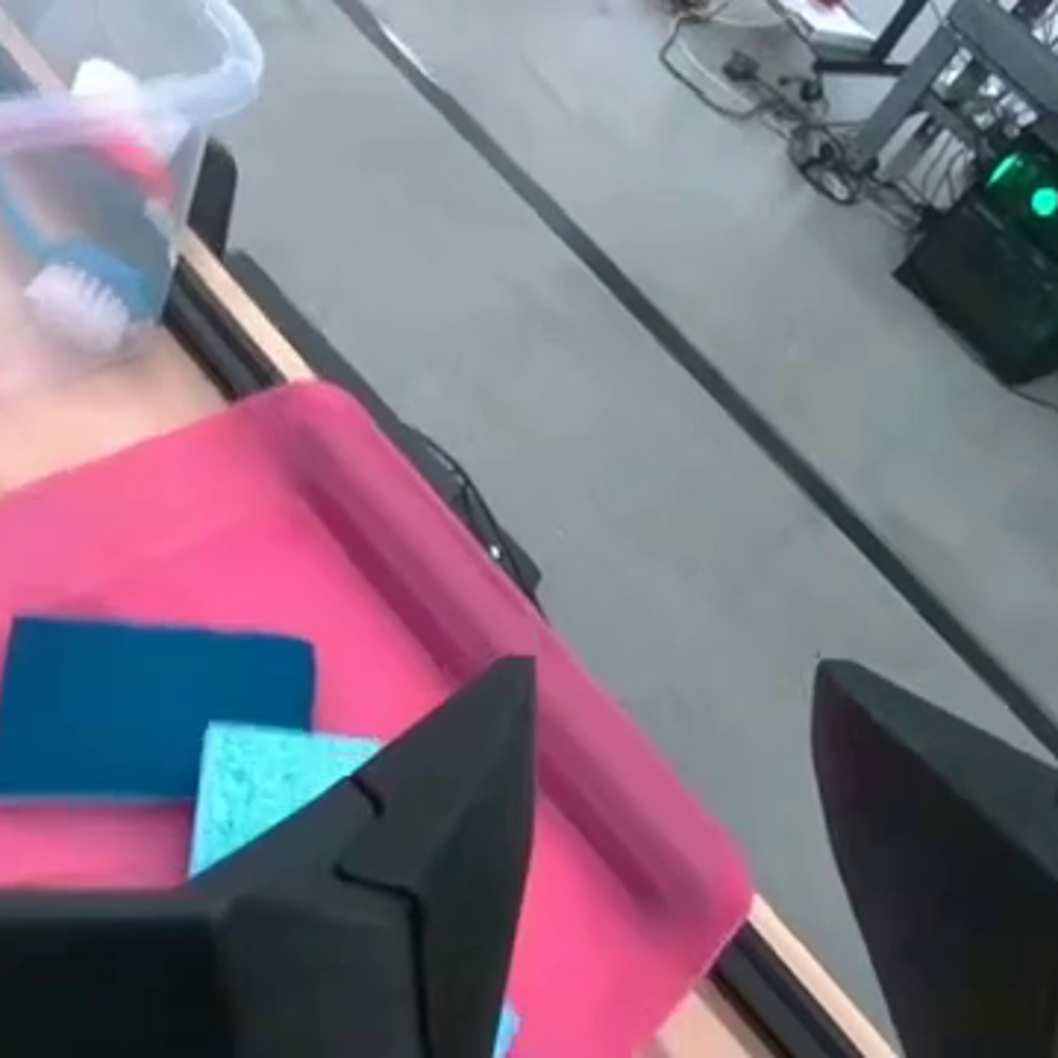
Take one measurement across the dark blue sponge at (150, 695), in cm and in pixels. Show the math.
Actual size ≈ 6.3 cm
Edges: (146, 801), (154, 625)
Size in the image = √((154 - 146)² + (801 - 625)²) = 176 px
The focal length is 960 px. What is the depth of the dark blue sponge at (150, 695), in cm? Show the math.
Distance from the camera = focal length · actual size / size in the image = 960 · 6.3 / 176 = 34.4 cm
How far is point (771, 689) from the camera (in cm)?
163.7
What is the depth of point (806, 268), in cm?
246.2
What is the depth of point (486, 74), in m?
2.360
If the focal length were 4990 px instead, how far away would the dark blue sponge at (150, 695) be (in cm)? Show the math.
Distance from the camera = focal length · actual size / size in the image = 4990 · 6.3 / 176 = 178.6 cm
